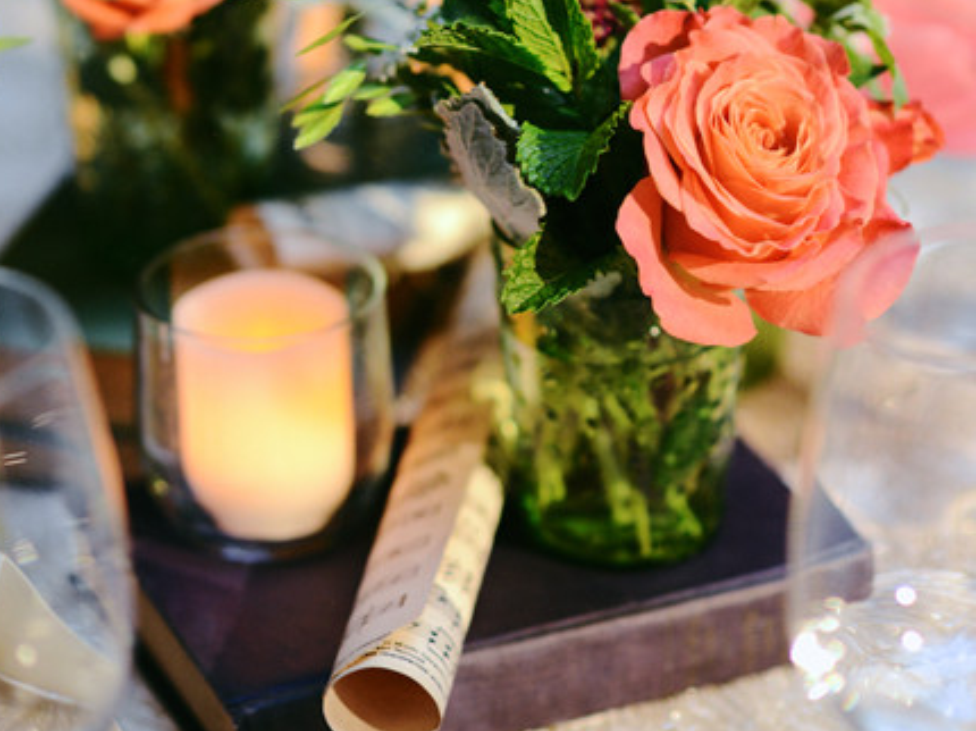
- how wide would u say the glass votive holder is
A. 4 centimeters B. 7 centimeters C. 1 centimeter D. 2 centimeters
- B
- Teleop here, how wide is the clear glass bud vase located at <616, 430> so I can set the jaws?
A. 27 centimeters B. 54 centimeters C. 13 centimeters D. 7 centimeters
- D
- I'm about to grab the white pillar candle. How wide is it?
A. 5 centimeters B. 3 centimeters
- A
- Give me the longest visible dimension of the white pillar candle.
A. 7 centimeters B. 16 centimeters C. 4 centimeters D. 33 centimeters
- A
